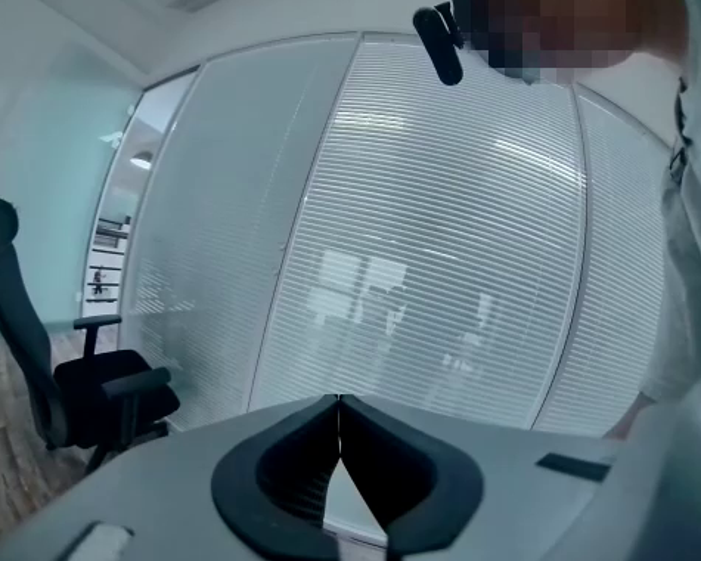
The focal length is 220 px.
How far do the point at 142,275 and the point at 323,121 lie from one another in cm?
127.6

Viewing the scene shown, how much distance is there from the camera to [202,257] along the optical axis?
2.957 feet

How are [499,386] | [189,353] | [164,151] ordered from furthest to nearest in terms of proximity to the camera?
[164,151] → [189,353] → [499,386]

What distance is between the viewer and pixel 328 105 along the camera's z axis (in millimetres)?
833

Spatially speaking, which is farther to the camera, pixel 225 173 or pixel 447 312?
pixel 225 173

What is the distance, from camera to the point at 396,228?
75.2 cm

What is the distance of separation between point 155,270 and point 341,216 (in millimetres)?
1056

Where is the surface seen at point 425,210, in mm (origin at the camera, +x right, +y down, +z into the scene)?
(260, -241, 737)

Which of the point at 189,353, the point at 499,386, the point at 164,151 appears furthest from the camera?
the point at 164,151

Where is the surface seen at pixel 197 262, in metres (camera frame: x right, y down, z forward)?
(-0.716, -0.092, 0.907)

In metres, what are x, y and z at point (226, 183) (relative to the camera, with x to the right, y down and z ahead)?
(-0.567, -0.456, 0.901)

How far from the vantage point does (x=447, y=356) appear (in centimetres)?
69.1

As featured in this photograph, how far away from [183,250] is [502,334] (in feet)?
4.58

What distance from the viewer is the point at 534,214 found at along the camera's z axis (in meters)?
0.67

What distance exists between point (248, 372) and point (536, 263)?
1166 millimetres

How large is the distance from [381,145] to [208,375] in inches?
48.64

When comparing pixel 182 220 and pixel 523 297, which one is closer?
pixel 523 297

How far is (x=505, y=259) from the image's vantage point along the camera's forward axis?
2.229 feet

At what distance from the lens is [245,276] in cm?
85.1

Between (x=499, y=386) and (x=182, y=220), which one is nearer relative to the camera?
(x=499, y=386)

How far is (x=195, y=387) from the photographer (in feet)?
2.89

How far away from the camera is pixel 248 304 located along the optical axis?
841 millimetres

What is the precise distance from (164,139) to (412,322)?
1778 mm
